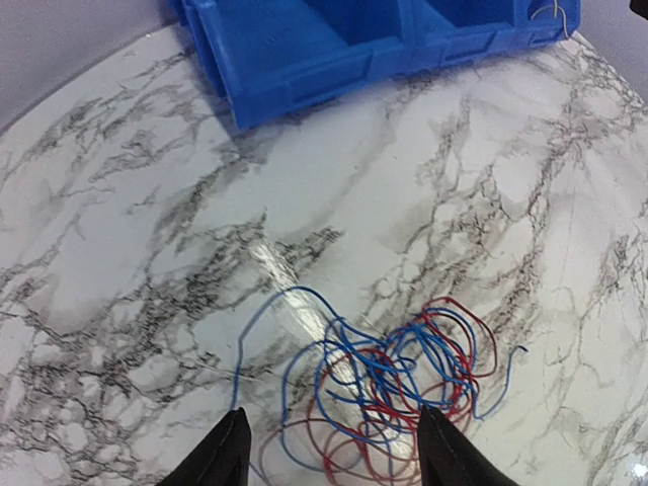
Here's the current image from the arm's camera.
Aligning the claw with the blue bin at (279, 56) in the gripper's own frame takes 4.9 centimeters to the left and 13.4 centimeters up.
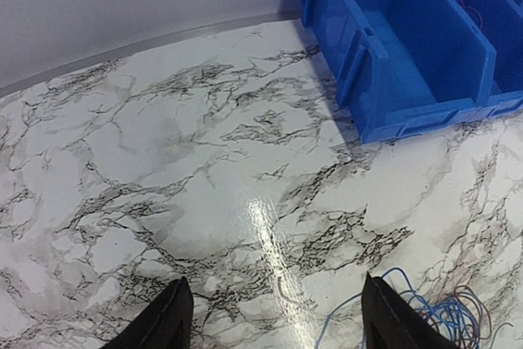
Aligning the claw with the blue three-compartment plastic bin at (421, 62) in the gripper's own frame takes 19.6 centimeters to the right and 1.5 centimeters up.
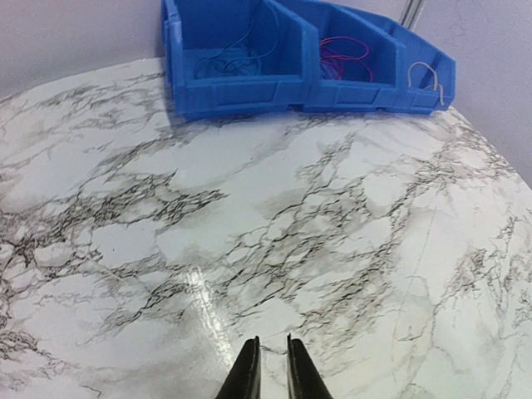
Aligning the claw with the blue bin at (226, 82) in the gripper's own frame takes 4.7 centimeters to the left and 9.0 centimeters up.
